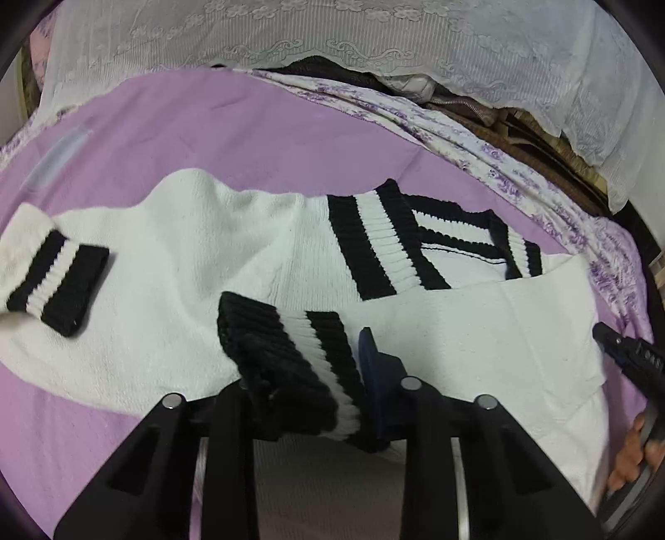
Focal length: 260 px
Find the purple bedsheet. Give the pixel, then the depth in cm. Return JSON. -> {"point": [208, 125], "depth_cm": 23}
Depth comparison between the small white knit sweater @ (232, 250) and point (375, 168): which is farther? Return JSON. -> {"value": "point (375, 168)"}
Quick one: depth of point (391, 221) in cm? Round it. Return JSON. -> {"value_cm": 19}
